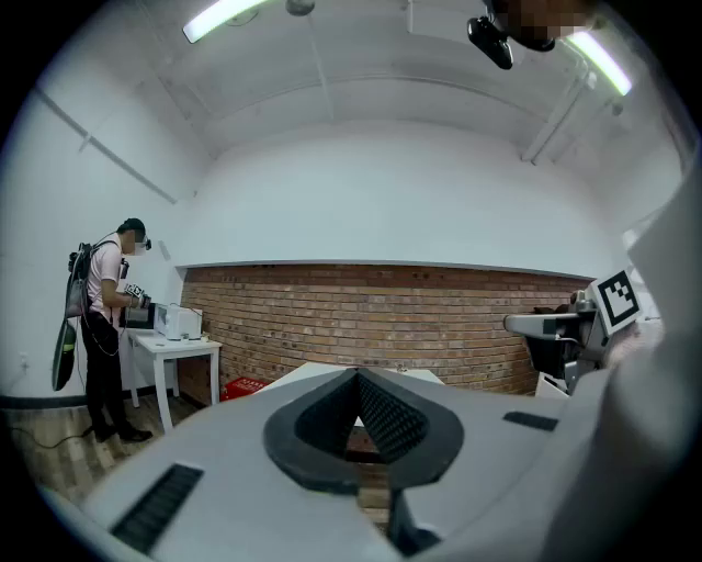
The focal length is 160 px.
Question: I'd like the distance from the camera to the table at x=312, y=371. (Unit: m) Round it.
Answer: about 0.86 m

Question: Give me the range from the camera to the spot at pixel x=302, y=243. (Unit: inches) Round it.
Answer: about 43 in

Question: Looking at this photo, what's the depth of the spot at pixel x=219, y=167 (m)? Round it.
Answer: about 1.51 m

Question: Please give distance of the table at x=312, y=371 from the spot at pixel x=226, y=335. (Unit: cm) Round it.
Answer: about 87 cm

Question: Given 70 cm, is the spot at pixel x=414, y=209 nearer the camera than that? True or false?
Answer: false

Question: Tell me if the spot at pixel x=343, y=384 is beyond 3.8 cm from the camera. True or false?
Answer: true

